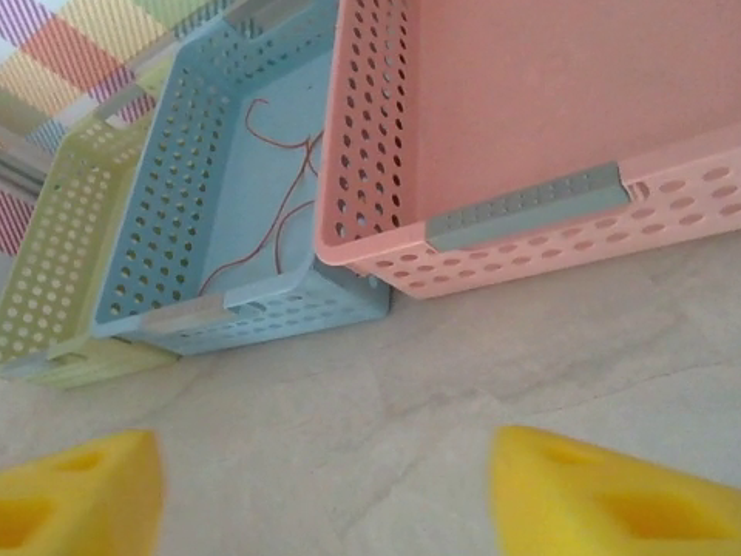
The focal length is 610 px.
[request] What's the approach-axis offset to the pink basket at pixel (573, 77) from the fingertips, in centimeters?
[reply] I'd say 28.3 cm.
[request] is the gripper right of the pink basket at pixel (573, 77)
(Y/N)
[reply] N
